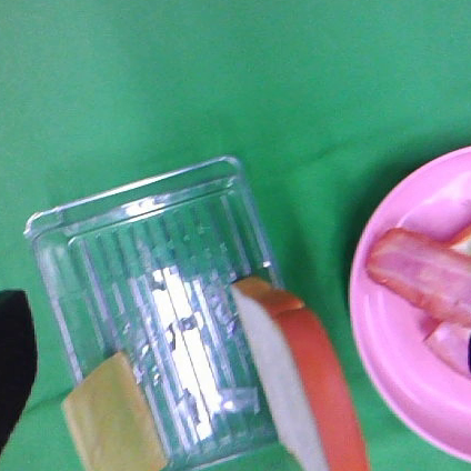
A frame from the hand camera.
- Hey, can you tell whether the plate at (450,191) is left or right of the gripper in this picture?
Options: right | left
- right
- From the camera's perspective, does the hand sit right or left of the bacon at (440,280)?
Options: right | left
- left
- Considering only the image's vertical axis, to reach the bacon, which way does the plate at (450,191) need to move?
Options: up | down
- down
